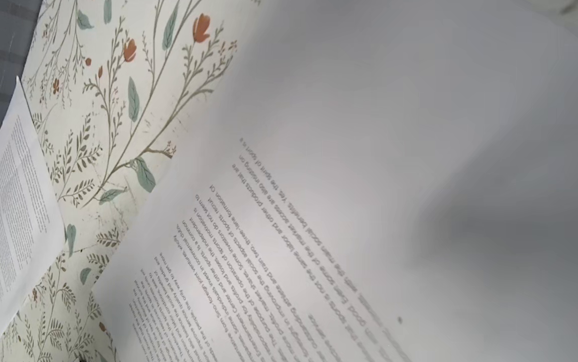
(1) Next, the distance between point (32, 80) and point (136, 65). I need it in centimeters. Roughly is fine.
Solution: The distance is about 20 cm.
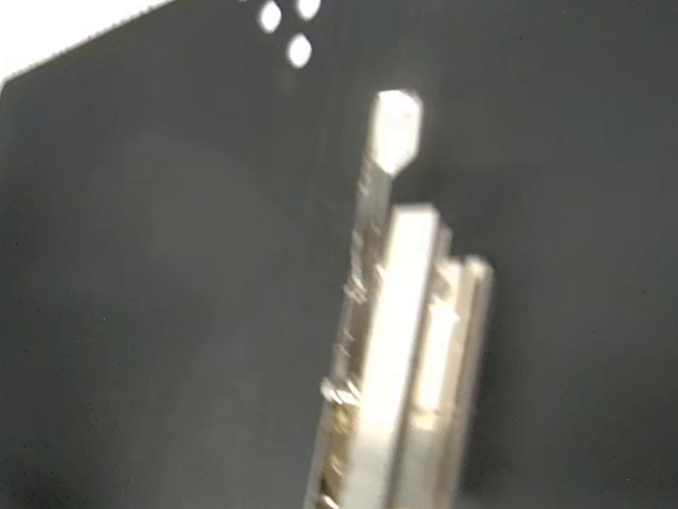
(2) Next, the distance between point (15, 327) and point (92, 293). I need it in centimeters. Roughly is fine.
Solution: The distance is about 6 cm.
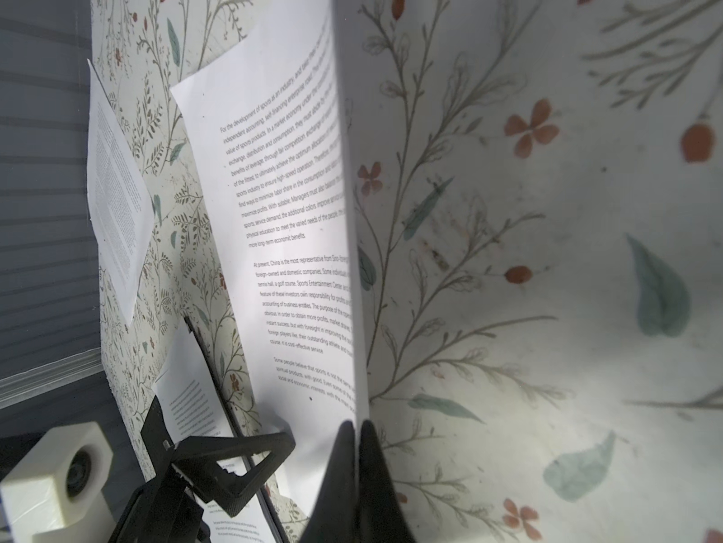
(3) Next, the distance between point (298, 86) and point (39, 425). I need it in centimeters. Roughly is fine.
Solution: The distance is about 102 cm.
